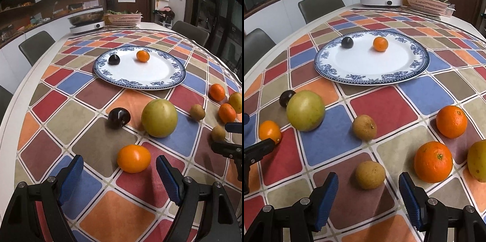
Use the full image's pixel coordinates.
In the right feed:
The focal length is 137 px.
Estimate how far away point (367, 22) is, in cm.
33.4
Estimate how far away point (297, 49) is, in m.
0.278
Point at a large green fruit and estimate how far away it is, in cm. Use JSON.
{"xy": [305, 110], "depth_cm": 13.6}
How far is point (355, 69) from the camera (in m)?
0.206
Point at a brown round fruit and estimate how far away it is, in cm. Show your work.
Location: (370, 174)
Endpoints: (355, 177), (385, 172)
Size in the image = √((385 - 355)² + (177 - 172)²) = 30 px
Actual size ≈ 2.8 cm
Distance from the camera = focal length × actual size / size in the image = 137 × 2.8 / 30 = 12.8 cm
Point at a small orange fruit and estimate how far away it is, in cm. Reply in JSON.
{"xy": [269, 131], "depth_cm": 14.1}
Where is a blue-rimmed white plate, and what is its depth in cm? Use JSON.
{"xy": [366, 80], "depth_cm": 18.1}
